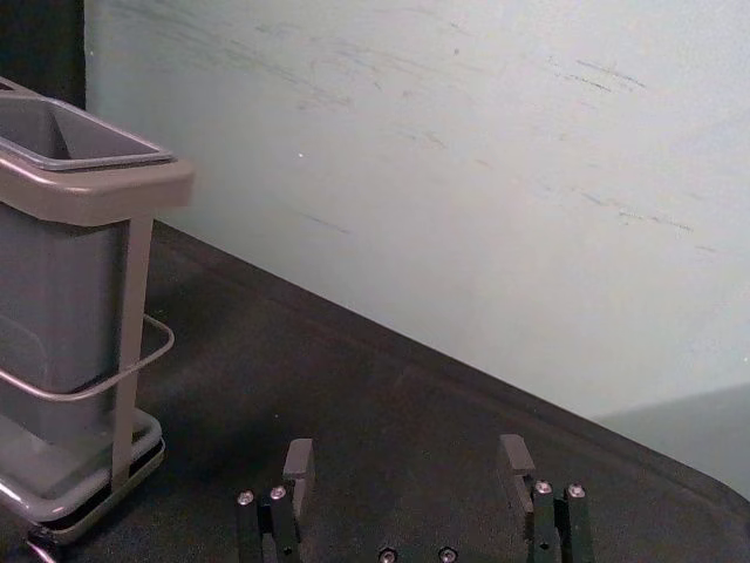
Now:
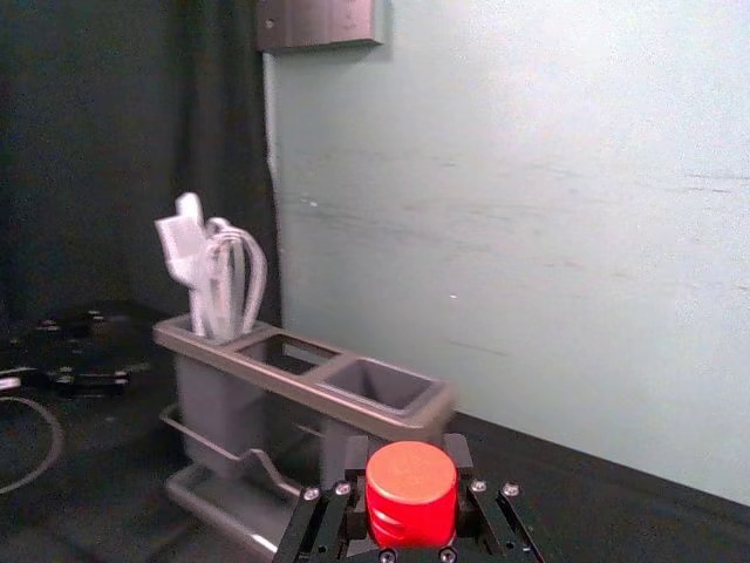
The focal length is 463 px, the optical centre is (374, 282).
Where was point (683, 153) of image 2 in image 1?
[580, 31]
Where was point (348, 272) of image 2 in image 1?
[176, 102]
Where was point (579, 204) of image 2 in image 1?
[460, 69]
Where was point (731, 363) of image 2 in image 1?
[560, 272]
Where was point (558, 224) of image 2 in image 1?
[432, 89]
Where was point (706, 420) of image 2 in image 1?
[522, 325]
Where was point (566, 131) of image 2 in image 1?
out of view
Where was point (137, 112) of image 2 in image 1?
out of view
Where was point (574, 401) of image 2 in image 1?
[407, 293]
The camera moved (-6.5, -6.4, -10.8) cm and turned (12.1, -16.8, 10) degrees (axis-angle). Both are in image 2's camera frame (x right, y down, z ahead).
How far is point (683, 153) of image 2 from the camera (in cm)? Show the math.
In image 1: (580, 31)
Lens distortion: small
With the camera's turn undone = (580, 31) rotated by (-12.1, 16.8, -10) degrees = (692, 70)
Disparity in y = 70 - 153 = -83 px
Pixels from centre = 70 - 282 = -212 px
Depth = (focal length * move down - pixels from centre * move ahead) / disparity = (463 * (-6.4) - (-212) * (-10.8)) / (-83) = (-2963.2 - 2289.6) / (-83) = -5252.8 / (-83) = 63.3 cm
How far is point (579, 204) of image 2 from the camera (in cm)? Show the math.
In image 1: (460, 69)
Lens distortion: small
With the camera's turn undone = (460, 69) rotated by (-12.1, 16.8, -10) degrees = (567, 142)
Disparity in y = 142 - 204 = -62 px
Pixels from centre = 142 - 282 = -140 px
Depth = (focal length * move down - pixels from centre * move ahead) / disparity = (463 * (-6.4) - (-140) * (-10.8)) / (-62) = (-2963.2 - 1512) / (-62) = -4475.2 / (-62) = 72.2 cm
